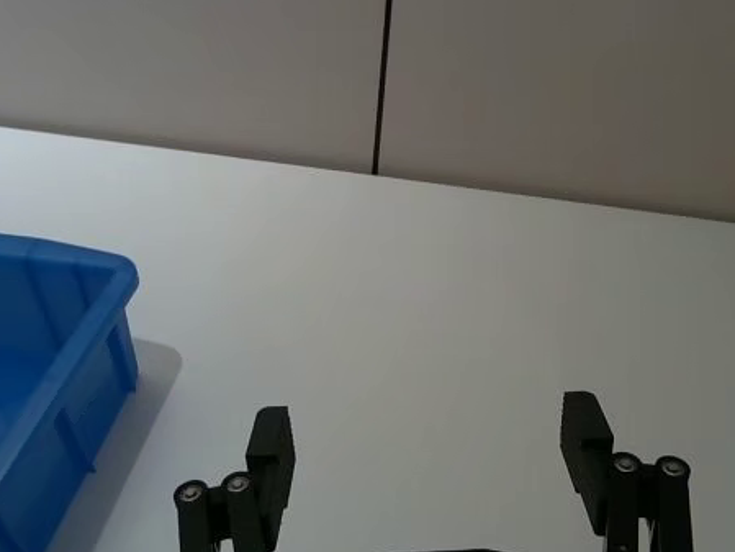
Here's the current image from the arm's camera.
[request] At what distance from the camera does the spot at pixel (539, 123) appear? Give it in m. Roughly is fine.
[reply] Its depth is about 0.47 metres.
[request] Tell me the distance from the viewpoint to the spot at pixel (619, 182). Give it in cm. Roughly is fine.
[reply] 49 centimetres, roughly.
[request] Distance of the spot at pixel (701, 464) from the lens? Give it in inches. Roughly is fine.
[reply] 13 inches from the camera.
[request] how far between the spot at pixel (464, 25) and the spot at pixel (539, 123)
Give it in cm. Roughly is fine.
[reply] Close to 9 centimetres.
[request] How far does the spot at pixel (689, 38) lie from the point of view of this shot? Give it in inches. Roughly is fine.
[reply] Depth: 16 inches.
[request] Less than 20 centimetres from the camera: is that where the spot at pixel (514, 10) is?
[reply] No
